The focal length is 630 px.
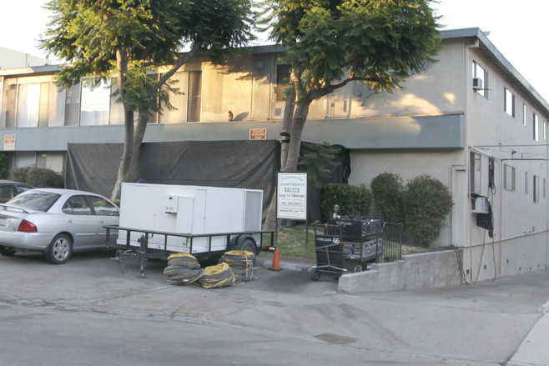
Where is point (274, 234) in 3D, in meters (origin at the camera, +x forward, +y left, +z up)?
(15.56, 0.00, -1.26)

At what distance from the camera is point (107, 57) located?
20058 millimetres

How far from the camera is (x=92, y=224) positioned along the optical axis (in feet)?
45.2

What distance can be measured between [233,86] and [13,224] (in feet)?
38.9

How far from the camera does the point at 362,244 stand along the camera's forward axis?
13062 mm

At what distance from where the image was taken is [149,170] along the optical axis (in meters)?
22.4

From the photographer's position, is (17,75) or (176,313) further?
(17,75)

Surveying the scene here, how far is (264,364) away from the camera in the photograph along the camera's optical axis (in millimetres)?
6924

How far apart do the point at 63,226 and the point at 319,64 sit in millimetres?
7912

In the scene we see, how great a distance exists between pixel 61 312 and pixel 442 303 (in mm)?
6580

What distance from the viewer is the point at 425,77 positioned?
2012 centimetres

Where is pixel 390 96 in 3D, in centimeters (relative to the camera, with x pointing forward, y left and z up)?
(2045, -371, 278)

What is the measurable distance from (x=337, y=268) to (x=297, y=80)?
7.16m

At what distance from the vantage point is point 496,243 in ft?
77.9

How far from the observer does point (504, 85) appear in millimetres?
25256

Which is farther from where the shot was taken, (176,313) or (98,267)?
(98,267)

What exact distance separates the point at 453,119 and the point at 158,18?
9325mm

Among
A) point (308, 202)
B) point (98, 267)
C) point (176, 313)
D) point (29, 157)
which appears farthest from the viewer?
point (29, 157)

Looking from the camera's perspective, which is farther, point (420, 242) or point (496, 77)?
point (496, 77)

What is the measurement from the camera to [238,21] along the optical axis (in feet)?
67.1

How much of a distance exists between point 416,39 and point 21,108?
18.5 m

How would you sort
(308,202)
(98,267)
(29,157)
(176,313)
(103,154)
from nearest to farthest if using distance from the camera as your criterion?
1. (176,313)
2. (98,267)
3. (308,202)
4. (103,154)
5. (29,157)

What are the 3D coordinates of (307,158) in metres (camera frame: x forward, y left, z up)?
(18.91, -0.97, 0.72)
